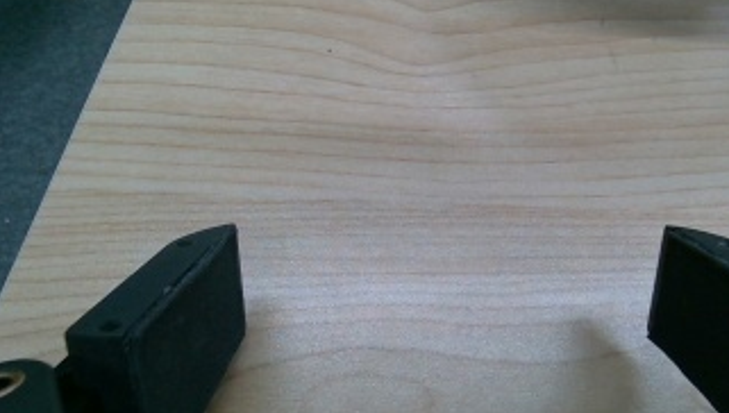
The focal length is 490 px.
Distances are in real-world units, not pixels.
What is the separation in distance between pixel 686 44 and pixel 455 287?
0.115 m

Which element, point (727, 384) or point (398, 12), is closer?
point (727, 384)

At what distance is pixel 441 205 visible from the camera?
0.395 feet

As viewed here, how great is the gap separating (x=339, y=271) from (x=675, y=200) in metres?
0.087

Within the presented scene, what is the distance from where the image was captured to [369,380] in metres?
0.099

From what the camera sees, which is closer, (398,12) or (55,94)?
(398,12)

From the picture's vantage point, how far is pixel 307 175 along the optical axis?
0.412 ft

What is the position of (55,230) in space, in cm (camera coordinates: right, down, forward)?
(-7.1, 0.6, 11.9)

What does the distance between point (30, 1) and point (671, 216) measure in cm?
145.6

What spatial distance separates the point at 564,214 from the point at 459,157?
0.098 feet

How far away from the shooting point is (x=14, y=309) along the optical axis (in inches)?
4.30

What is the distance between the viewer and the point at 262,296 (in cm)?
10.9

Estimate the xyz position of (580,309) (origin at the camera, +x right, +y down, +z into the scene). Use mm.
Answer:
(48, 23, 106)

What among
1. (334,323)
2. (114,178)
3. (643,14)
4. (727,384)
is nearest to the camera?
(727,384)

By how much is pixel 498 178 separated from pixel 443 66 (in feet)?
0.135

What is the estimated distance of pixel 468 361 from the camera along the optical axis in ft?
0.330

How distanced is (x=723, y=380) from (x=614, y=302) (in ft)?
0.115

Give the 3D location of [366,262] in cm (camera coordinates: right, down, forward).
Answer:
(0.1, 1.3, 11.3)

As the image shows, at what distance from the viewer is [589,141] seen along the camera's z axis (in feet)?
0.426

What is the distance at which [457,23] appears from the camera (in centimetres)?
15.5

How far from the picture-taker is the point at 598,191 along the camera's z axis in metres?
0.122

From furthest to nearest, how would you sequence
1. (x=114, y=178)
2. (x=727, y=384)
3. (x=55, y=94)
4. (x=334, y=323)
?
1. (x=55, y=94)
2. (x=114, y=178)
3. (x=334, y=323)
4. (x=727, y=384)

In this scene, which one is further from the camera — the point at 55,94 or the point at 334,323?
the point at 55,94
